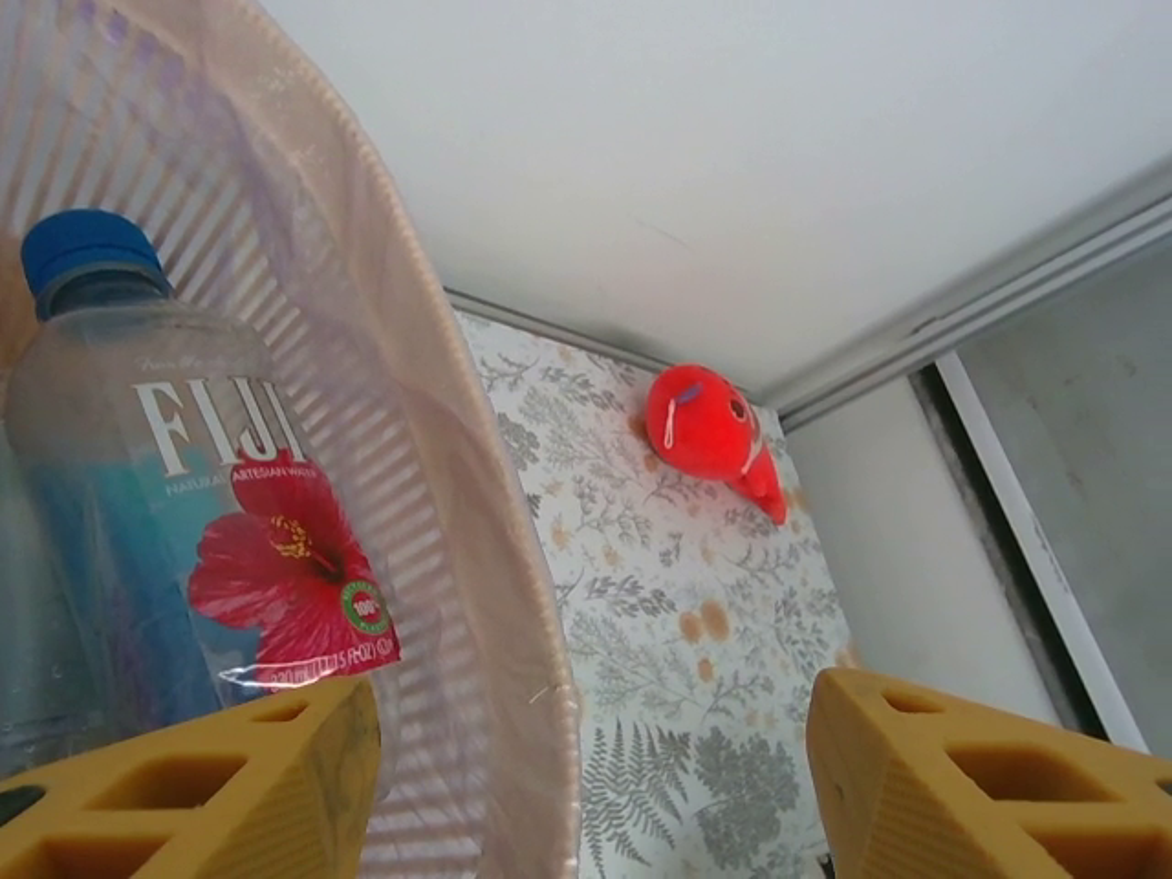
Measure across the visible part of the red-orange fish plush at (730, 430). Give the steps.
True size ≈ 8.4 cm
Edges: (703, 479), (746, 402)
Size in the image = √((746 − 703)² + (479 − 402)²) = 88 px
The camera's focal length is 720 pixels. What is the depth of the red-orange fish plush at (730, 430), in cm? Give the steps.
Depth = focal length × true size / size in the image = 720 × 8.4 / 88 = 68.7 cm
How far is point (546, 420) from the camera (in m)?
0.640
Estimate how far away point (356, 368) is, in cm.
18.3
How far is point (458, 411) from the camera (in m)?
0.162
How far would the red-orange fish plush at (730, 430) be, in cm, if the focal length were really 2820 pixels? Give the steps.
Depth = focal length × true size / size in the image = 2820 × 8.4 / 88 = 269.2 cm
